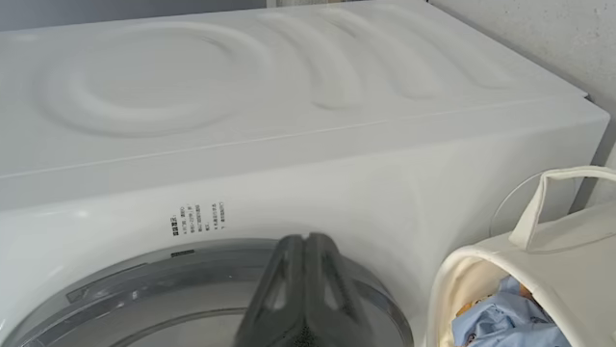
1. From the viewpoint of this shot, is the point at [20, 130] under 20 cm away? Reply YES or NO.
NO.
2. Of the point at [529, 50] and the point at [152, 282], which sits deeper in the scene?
Farther: the point at [529, 50]
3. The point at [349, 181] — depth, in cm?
47.0 cm.
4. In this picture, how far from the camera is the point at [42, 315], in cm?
That's 43.6 cm.
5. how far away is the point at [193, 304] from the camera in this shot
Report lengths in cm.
Estimated at 46.2 cm.
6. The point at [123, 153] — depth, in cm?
Roughly 42.9 cm.
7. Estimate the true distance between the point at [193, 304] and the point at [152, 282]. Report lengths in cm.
Straight line: 5.9 cm.
